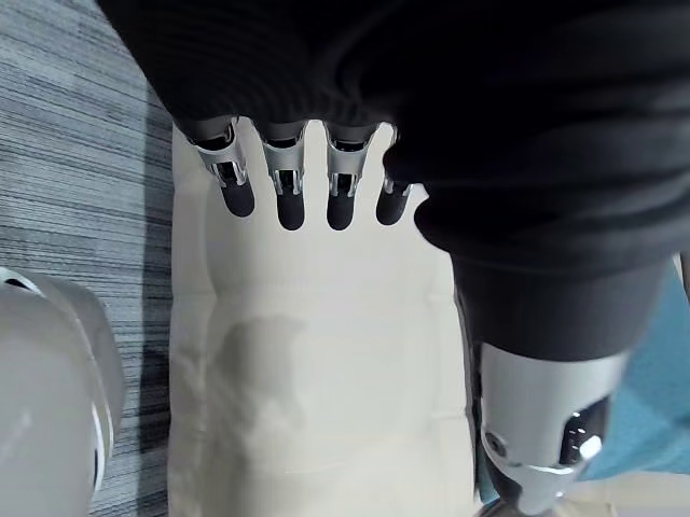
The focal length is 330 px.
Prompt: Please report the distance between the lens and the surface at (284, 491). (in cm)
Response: 36.4

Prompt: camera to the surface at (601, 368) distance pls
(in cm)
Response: 7.1

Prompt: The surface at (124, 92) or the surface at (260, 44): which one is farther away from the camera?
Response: surface at (124, 92)

